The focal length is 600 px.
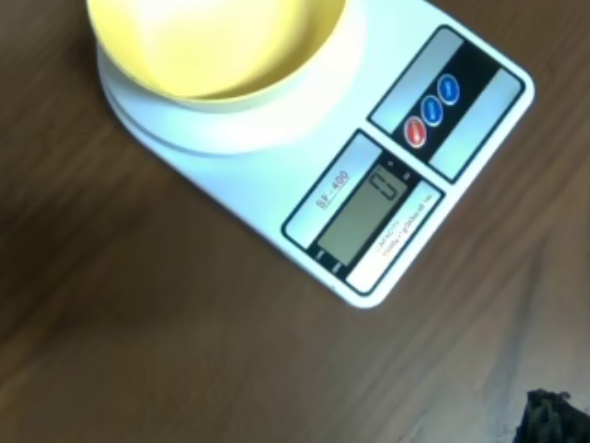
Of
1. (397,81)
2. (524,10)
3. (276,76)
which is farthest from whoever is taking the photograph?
(524,10)

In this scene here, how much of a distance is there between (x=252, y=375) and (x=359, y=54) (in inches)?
6.92

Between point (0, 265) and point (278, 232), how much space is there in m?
0.159

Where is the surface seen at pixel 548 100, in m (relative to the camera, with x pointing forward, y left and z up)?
(0.335, -0.136, 0.065)

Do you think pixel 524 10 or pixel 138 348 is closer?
pixel 138 348

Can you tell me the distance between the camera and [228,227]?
1.062ft

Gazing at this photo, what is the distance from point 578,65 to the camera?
33.9cm

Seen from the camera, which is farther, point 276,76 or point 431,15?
point 431,15

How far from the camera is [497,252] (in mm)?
318

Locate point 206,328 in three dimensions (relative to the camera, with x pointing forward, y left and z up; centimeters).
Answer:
(31.2, 4.7, -5.6)

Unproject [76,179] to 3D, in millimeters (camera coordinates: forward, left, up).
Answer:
(331, 125, 24)

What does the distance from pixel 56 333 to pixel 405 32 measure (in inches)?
9.71

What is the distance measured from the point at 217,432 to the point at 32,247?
0.144 meters

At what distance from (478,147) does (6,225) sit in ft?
0.855

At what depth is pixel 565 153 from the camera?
329 mm

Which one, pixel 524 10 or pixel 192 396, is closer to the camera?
pixel 192 396

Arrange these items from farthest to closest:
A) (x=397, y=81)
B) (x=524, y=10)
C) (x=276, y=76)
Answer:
(x=524, y=10), (x=397, y=81), (x=276, y=76)

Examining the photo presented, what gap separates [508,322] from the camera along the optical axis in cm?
31.1

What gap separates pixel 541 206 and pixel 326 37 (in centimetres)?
15.0

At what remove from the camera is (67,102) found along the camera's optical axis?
1.119 feet

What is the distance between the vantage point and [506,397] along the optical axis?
0.996 feet

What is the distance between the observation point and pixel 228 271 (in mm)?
319

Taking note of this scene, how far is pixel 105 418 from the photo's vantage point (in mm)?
304
